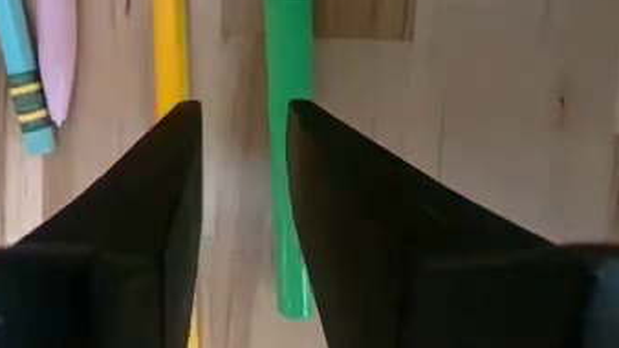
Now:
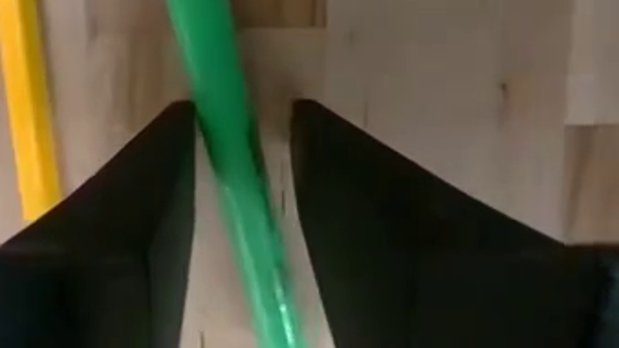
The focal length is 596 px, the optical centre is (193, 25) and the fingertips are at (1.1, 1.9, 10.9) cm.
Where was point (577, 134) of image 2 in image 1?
out of view
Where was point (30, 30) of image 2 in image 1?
[179, 29]
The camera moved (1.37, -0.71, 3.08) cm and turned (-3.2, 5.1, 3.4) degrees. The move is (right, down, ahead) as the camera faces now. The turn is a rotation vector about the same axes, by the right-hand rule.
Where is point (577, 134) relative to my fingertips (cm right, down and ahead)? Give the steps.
In image 1: out of view, so can't triangulate
Depth ≈ 11.0 cm
Right of the camera = (x - centre x) · depth / focal length = (577 - 193) · 11.0 / 596 = 7.1 cm
Down from the camera = (y - centre y) · depth / focal length = (134 - 25) · 11.0 / 596 = 2.0 cm
Offset = (right, down, depth) - fingertips = (7.1, 2.0, 11.0) - (1.1, 1.9, 10.9) = (6.0, 0.1, 0.1) cm
Is that point where the fingertips would close? no
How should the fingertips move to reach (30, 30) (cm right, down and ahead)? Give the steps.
In image 1: (179, 29)
Lens distortion: small
Without the rotation = (179, 29) rotated by (3.2, -5.1, -3.4) degrees = (125, -2)
Parallax in x = 125 - 30 = 95 px
Pixels from centre = 125 - 193 = -68 px
Depth = (focal length · move right - pixels from centre · move ahead) / parallax = (596 · 1.37 - (-68) · 3.08) / 95 = (816.52 - (-209.44)) / 95 = 1025.96 / 95 = 10.8 cm
Right of the camera = (x - centre x) · depth / focal length = (30 - 193) · 10.8 / 596 = -3.0 cm
Down from the camera = (y - centre y) · depth / focal length = (30 - 25) · 10.8 / 596 = 0.1 cm
Offset = (right, down, depth) - fingertips = (-3.0, 0.1, 10.8) - (1.1, 1.9, 10.9) = (-4.1, -1.8, -0.1) cm
Is that point where the fingertips would close? maybe
